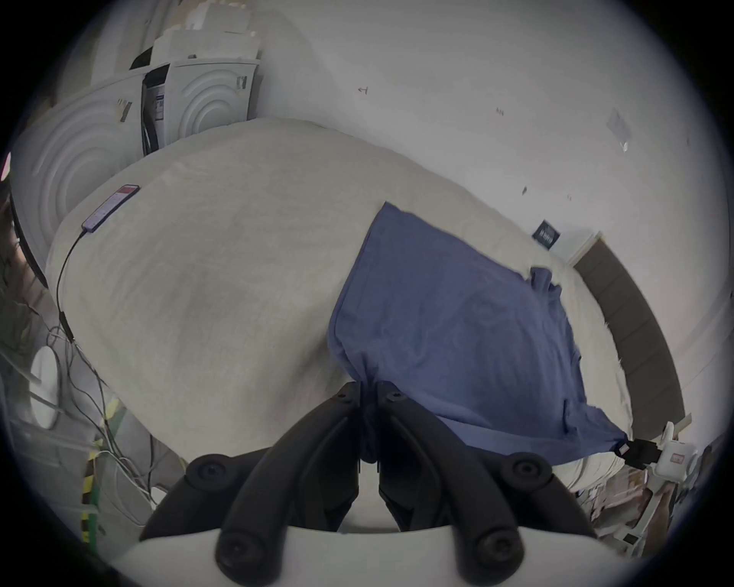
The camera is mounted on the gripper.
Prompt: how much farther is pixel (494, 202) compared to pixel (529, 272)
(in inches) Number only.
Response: 17.5

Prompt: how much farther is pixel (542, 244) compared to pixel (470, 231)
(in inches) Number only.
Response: 19.7

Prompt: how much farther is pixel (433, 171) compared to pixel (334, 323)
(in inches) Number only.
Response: 28.9

